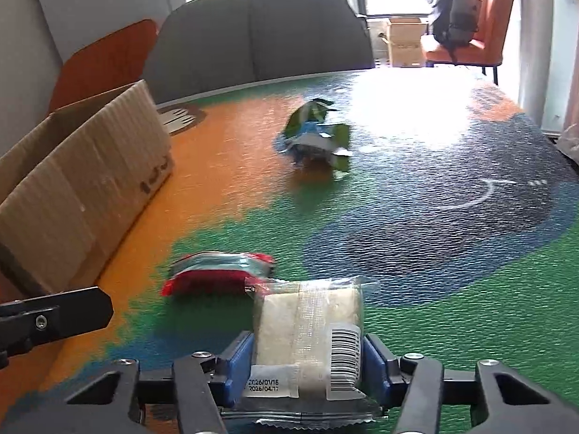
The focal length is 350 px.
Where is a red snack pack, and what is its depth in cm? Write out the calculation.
Pixel: (218, 273)
Edge pixels: (216, 251), (218, 292)
Size in pixels = sqrt((218 - 216)^2 + (292 - 251)^2) = 41 px
Real size ≈ 2.5 cm
Distance from the camera = focal length * real size / size in pixels = 350 * 2.5 / 41 = 21.3 cm
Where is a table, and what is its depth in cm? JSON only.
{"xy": [464, 252], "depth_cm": 20.2}
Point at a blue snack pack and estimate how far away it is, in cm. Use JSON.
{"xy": [317, 137], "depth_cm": 27.2}
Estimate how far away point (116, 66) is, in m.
0.77
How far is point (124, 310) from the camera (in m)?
0.21
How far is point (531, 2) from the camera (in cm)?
106.7
